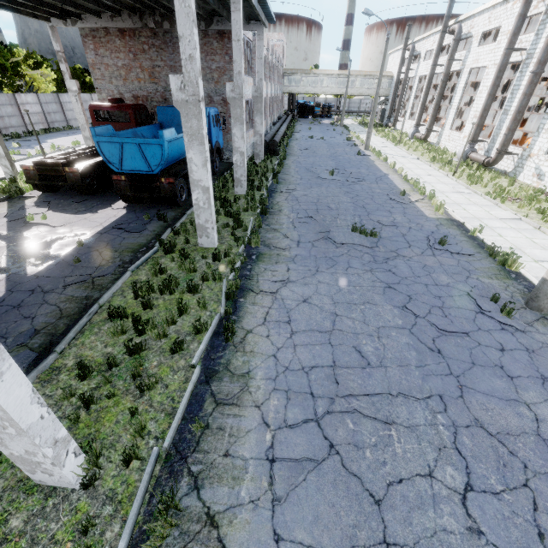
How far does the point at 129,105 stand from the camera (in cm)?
1630

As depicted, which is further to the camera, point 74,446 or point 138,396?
point 138,396

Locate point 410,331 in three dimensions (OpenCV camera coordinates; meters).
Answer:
(3.20, 1.35, 6.41)

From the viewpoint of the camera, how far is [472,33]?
83.7ft

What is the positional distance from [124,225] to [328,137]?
30821mm

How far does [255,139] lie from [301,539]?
20.6 metres

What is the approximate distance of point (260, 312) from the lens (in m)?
6.84

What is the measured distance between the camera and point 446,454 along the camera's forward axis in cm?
423

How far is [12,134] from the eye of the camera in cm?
2756

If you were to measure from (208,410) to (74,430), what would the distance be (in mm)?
2086

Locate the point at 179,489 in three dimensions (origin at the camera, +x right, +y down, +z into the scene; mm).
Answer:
(-1296, 2950, 3754)

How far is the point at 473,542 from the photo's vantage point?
11.2 feet

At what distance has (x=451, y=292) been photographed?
775 centimetres

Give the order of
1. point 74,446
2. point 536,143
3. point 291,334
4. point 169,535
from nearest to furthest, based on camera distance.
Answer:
point 169,535, point 74,446, point 291,334, point 536,143

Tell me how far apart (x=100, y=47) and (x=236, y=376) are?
23.6m

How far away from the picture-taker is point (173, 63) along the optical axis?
1808 cm

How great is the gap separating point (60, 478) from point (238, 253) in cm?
664

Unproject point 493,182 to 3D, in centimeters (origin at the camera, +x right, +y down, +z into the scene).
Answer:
(1444, -600, 1802)

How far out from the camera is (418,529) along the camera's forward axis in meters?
3.49

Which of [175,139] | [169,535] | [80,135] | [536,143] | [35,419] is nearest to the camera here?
[35,419]

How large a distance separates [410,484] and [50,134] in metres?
42.0

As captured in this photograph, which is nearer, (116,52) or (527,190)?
(527,190)

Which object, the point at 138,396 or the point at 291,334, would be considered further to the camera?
the point at 291,334
